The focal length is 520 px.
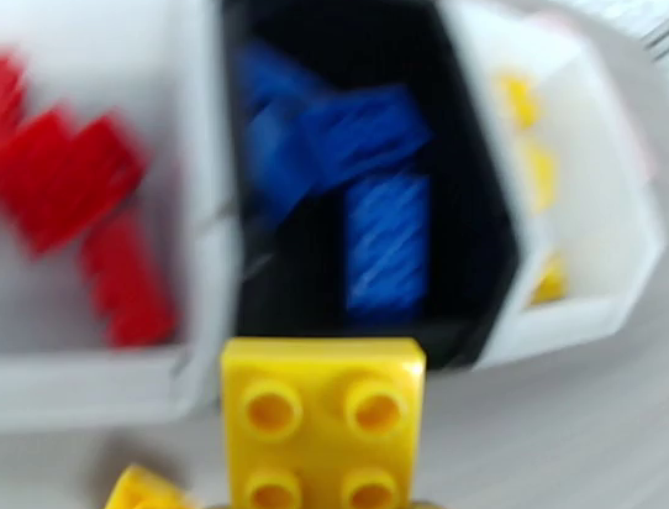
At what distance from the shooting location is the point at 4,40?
183 mm

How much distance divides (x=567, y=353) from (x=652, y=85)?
405 mm

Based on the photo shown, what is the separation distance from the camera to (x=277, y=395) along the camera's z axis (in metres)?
0.073

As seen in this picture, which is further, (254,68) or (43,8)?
(254,68)

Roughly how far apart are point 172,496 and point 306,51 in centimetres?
21.3

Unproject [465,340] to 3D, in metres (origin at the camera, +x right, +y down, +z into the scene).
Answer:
(0.057, 0.037, 0.217)

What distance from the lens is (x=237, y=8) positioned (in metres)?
0.181

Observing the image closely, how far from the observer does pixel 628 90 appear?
455 mm

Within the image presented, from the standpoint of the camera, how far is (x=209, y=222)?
0.150 metres

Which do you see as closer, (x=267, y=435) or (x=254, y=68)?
(x=267, y=435)

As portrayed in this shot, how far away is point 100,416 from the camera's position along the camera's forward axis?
0.525 feet

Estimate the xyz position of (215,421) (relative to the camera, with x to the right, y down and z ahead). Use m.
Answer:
(-0.050, 0.070, 0.206)

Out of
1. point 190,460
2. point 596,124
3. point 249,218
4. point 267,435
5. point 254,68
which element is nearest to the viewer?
point 267,435

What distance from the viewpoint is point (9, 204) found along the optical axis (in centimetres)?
17.4

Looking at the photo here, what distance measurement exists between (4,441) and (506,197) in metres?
0.234

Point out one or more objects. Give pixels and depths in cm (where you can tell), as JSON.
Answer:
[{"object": "black tray", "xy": [333, 328]}, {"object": "white tray", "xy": [598, 294]}, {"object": "yellow brick", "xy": [321, 429], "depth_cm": 7.3}]

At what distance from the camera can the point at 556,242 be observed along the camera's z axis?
0.319 metres

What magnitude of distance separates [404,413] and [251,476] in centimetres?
2.6
